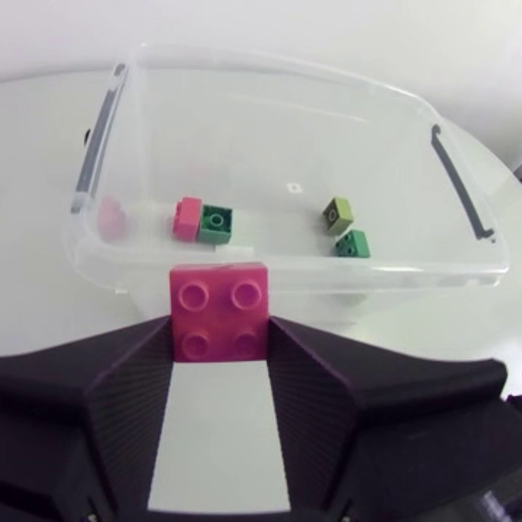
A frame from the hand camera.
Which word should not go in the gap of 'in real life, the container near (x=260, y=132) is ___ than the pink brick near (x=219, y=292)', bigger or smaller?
smaller
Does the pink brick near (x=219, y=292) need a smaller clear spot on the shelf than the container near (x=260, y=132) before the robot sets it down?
yes
